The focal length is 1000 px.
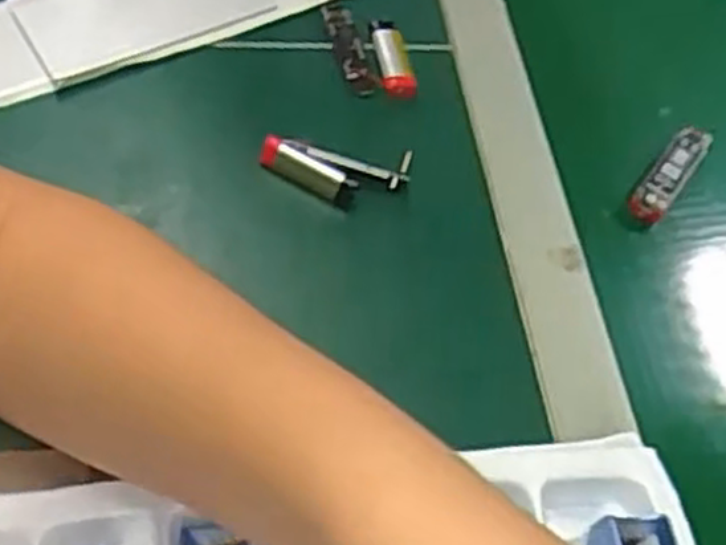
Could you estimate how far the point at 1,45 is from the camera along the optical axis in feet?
1.782

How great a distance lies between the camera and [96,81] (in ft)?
1.804

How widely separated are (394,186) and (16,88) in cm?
21.7

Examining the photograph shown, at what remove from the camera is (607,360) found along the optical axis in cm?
53.0

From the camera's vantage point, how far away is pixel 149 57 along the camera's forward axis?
565 mm

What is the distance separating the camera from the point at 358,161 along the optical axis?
0.531m

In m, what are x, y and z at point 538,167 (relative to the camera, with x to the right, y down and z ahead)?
(0.095, -0.059, 0.563)

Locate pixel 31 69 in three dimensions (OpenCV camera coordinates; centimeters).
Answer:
(-18.8, -11.5, 54.1)

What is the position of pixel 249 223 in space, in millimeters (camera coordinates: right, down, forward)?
(-63, -28, 548)

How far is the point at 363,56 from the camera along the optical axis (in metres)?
0.594

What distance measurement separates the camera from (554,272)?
541 mm

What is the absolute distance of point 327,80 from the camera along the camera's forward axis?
582 mm

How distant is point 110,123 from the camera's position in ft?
1.801
